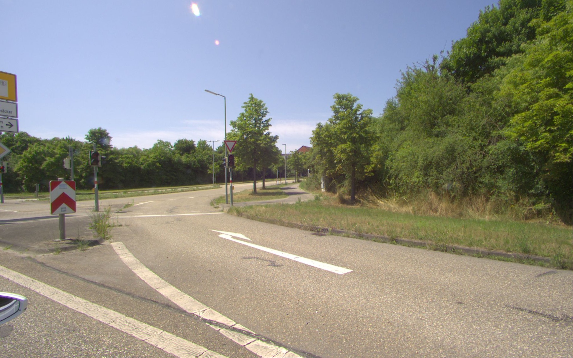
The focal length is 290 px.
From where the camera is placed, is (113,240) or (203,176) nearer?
(113,240)

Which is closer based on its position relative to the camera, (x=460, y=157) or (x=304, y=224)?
(x=304, y=224)

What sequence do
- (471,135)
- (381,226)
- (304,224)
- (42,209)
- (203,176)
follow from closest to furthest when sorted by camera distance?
(381,226) < (304,224) < (471,135) < (42,209) < (203,176)

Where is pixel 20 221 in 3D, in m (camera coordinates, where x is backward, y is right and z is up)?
(-11.37, -10.33, -1.37)

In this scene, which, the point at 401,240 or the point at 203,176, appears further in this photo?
the point at 203,176

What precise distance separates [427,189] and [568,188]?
472 centimetres

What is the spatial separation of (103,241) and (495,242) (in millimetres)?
9300

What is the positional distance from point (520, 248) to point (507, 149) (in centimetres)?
675

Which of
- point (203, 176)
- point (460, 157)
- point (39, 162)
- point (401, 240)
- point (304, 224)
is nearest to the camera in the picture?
point (401, 240)

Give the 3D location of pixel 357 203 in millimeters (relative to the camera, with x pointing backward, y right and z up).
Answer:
(-17478, 4211, -1083)

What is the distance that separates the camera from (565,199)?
10521 mm

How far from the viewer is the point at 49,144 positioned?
156 ft

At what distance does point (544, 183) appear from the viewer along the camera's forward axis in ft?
35.1

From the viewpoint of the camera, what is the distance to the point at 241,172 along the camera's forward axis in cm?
7406

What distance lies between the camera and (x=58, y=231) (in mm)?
8265

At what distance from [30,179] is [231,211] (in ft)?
161

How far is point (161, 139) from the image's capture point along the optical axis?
226ft

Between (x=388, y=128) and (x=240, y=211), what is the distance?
532 inches

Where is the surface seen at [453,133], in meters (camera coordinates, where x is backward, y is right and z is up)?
(-13.67, 7.78, 2.28)

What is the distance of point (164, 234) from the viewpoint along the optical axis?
847cm

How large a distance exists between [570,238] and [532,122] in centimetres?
676

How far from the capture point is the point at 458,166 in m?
12.9

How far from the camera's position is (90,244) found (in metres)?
6.87
